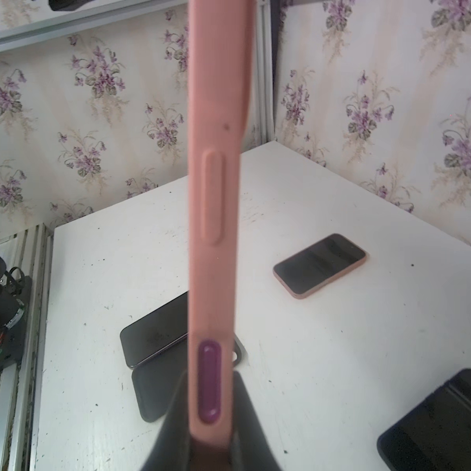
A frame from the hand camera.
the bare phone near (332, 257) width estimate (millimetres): 70
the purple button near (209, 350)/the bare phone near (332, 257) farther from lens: bare phone
